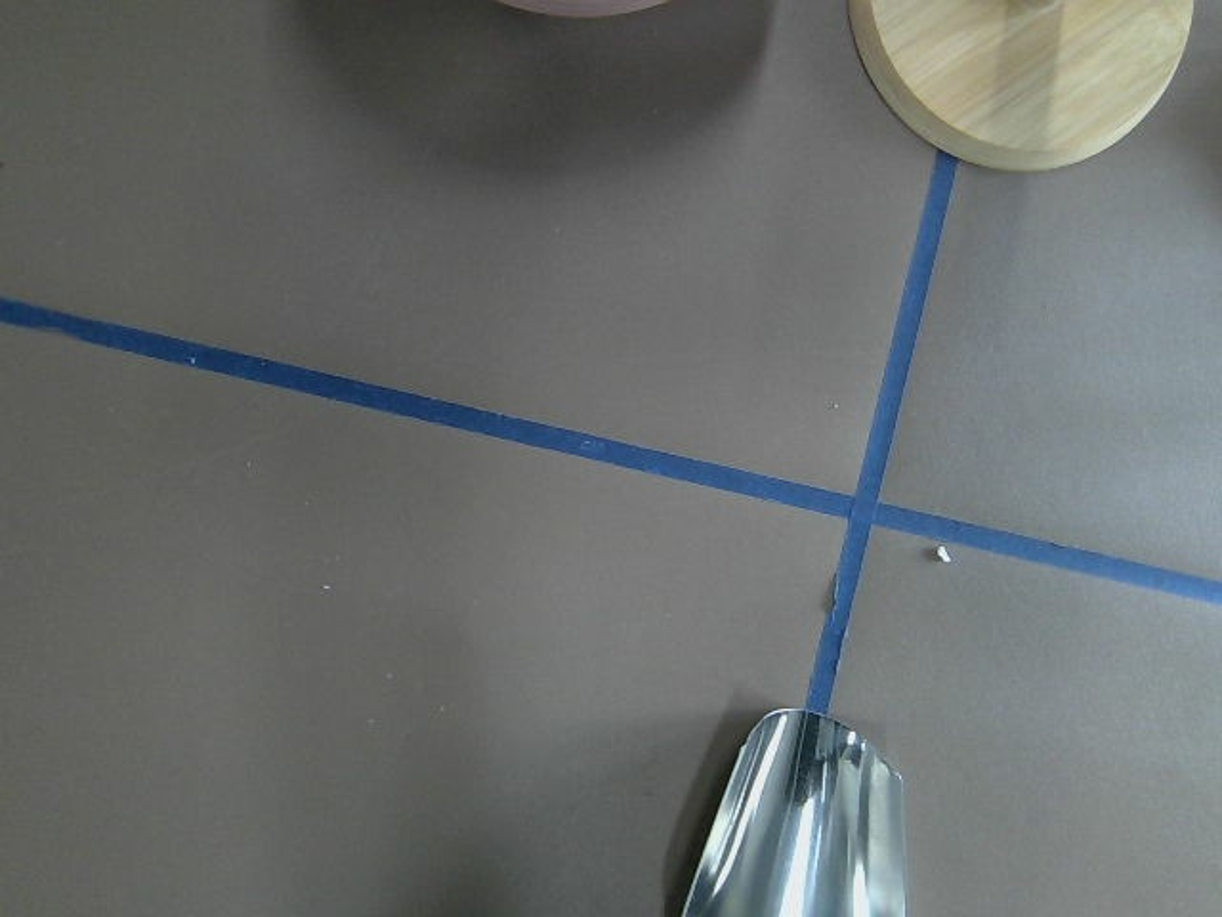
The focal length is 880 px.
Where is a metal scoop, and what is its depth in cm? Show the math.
Position in the image: (808, 830)
Endpoints: (716, 813), (902, 813)
Apparent span = 902 - 716 = 186 px
Physical span ~ 8.0 cm
Depth = focal length * physical span / apparent span = 880 * 8.0 / 186 = 37.8 cm
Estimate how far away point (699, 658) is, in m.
0.38
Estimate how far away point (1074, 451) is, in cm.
38.8
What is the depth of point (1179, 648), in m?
0.39
